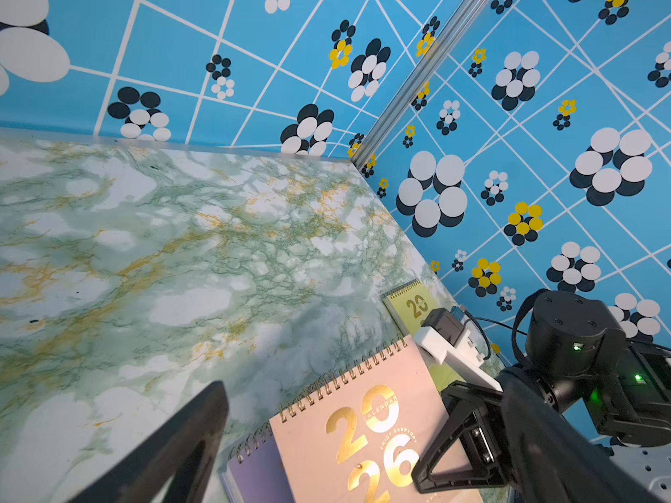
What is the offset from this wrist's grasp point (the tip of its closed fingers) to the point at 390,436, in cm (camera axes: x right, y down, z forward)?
(4.3, 11.3, 16.6)

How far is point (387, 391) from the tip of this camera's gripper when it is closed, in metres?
0.195

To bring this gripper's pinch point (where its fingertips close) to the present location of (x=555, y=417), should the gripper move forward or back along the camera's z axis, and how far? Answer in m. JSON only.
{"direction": "back", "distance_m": 0.024}

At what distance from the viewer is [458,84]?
2.252 ft

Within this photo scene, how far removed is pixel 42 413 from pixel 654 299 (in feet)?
3.017

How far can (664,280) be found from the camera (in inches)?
20.07

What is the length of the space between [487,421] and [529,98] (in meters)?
0.661

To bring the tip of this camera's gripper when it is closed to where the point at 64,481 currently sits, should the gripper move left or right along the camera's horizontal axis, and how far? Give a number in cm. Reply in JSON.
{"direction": "left", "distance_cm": 19.9}

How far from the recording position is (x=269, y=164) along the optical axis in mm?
591

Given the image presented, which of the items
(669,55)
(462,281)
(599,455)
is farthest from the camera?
(462,281)

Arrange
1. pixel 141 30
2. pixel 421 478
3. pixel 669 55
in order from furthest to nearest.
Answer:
pixel 669 55
pixel 141 30
pixel 421 478

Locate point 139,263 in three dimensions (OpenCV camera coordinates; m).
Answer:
(-0.218, 0.011, 0.339)

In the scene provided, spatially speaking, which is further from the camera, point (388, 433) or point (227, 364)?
point (227, 364)

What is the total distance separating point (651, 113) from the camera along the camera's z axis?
47.2 cm

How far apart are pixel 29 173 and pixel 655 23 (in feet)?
3.203

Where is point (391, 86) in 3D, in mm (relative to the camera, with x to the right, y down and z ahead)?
(155, -419, 729)

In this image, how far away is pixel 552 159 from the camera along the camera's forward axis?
59.0cm

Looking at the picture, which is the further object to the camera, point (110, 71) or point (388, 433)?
point (110, 71)

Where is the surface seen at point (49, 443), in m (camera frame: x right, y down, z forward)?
(-0.207, 0.130, 0.234)

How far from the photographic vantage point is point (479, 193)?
70.5 centimetres

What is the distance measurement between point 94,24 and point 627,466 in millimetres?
847

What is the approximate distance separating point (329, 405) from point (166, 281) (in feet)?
0.746

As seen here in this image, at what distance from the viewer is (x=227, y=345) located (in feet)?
1.116

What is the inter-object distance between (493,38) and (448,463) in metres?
0.798

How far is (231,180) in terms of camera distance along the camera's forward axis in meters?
0.501

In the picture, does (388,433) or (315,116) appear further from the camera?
(315,116)

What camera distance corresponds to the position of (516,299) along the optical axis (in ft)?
2.284
